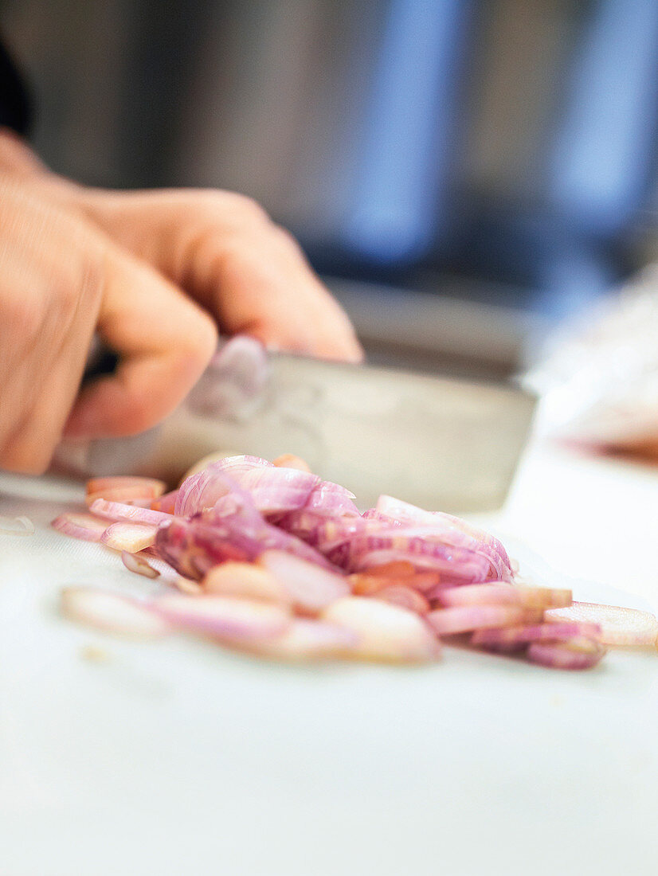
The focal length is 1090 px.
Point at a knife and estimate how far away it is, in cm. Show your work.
Pixel: (341, 430)
Edges: (64, 444), (526, 434)
Span in pixels = √((526 − 64)² + (444 − 434)²) = 462 px
Physical span ≈ 17.3 cm
Distance = focal length × physical span / span in pixels = 1090 × 17.3 / 462 = 40.8 cm
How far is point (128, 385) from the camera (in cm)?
37.7
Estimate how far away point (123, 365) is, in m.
0.38
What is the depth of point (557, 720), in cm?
24.7
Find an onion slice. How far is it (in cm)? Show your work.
Pixel: (225, 615)
Edges: (152, 607), (289, 624)
Span in pixels = √((289 − 152)² + (624 − 607)²) = 138 px
Physical span ≈ 3.2 cm
Distance = focal length × physical span / span in pixels = 1090 × 3.2 / 138 = 25.3 cm
